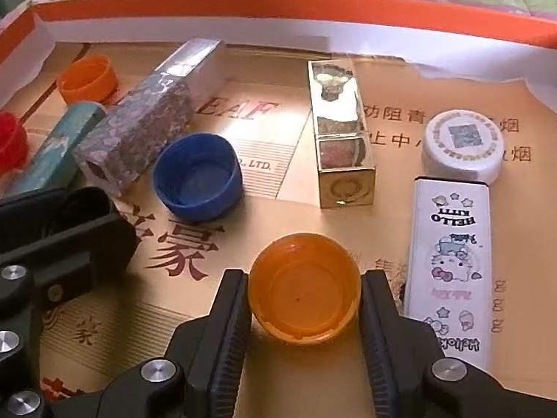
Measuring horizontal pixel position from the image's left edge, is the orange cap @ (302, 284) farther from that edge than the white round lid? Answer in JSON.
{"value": "no"}
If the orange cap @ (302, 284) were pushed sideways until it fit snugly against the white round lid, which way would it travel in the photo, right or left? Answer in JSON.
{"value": "right"}
